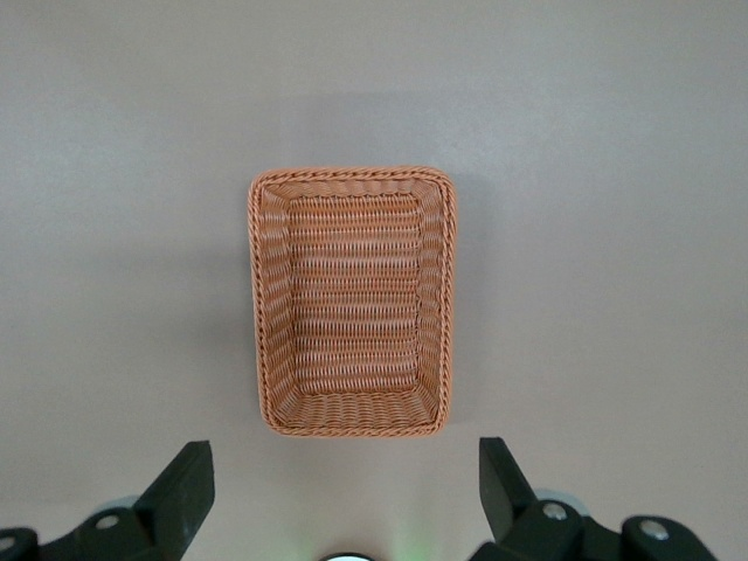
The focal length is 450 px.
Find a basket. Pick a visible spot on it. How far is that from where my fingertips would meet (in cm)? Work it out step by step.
Where the fingertips would meet: pixel (347, 447), depth ≈ 16.4 cm
Basket: pixel (352, 244), depth ≈ 59.6 cm
Forward = object depth - fingertip depth = 59.6 - 16.4 = 43.2 cm
Right of the fingertips ≈ -2.2 cm
Down from the fingertips ≈ -10.9 cm
Straight-line distance = √(forward² + right² + down²) = √(43.2² + (-2.2)² + (-10.9)²) = 44.6 cm
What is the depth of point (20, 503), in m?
0.69
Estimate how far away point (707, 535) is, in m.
0.66
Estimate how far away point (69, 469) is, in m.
0.68
